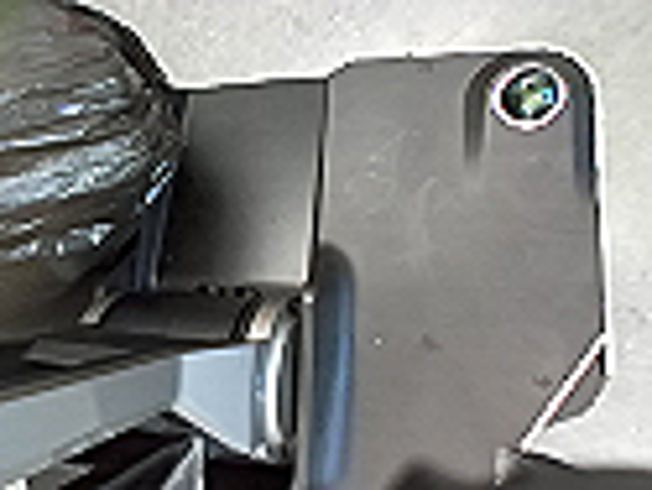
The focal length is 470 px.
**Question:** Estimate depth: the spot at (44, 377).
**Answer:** Close to 7.0 in.

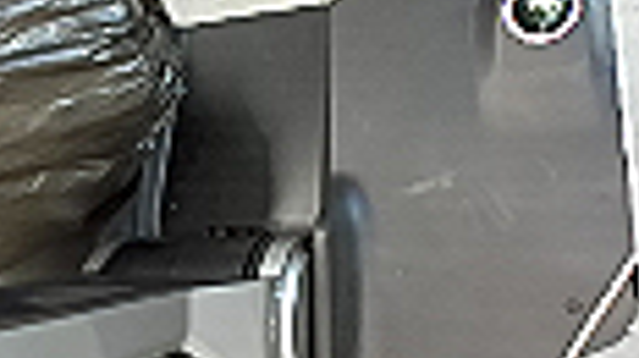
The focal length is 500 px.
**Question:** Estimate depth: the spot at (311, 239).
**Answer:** Close to 14.7 in.

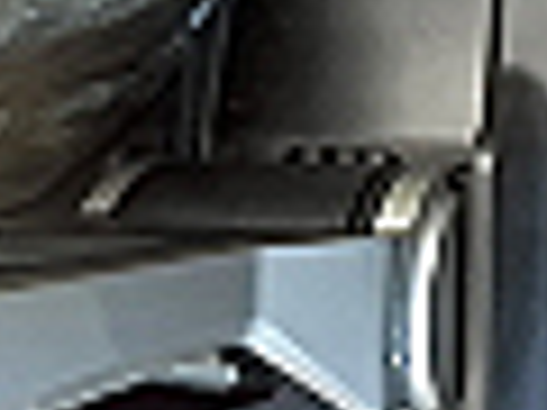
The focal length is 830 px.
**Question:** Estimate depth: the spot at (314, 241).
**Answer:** Close to 12.0 in.

